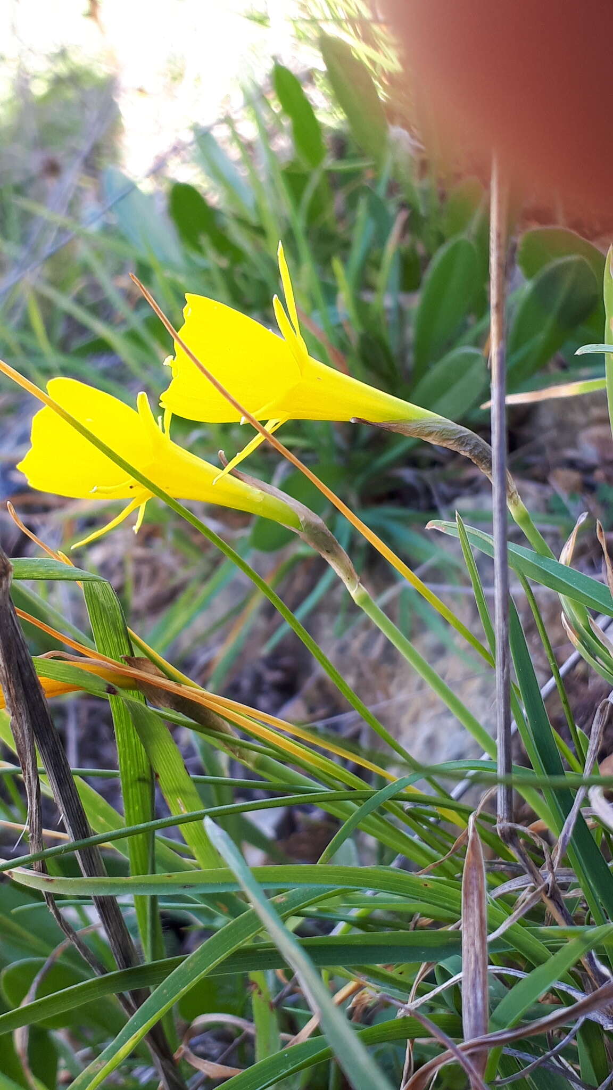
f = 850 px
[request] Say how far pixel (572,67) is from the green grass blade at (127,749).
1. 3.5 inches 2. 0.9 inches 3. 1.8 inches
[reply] 1.
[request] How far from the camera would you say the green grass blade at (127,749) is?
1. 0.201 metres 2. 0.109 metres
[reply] 2.
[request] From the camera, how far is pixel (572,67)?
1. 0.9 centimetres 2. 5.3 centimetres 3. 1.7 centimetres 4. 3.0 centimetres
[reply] 2.
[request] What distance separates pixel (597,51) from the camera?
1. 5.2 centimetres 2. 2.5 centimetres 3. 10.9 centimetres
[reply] 1.
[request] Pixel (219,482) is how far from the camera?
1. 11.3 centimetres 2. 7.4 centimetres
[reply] 1.
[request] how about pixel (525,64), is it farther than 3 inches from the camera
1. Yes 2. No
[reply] 2.
